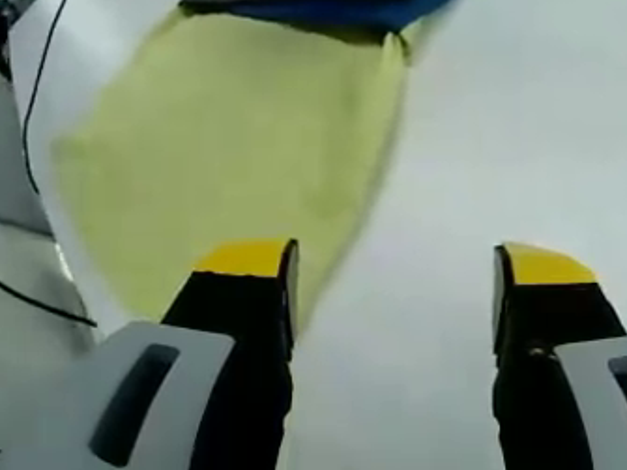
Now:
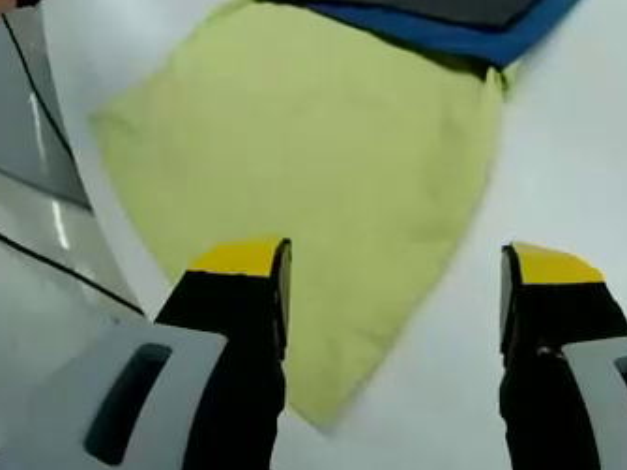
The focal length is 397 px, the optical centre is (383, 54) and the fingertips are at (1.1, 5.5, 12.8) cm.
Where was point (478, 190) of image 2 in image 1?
[377, 154]
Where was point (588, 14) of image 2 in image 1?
out of view
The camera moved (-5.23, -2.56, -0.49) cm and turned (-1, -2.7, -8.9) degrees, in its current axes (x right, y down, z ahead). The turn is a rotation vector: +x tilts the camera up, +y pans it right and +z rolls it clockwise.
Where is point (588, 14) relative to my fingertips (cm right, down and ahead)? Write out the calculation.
Match in image 1: out of view, so can't triangulate
Depth by eye ≈ 28.9 cm
Right of the camera ≈ 16.5 cm
Down from the camera ≈ -3.2 cm
From the fingertips = (right, down, depth) − fingertips = (16.5, -3.2, 28.9) − (1.1, 5.5, 12.8) = (15.4, -8.7, 16.1) cm
Between the fingers? no
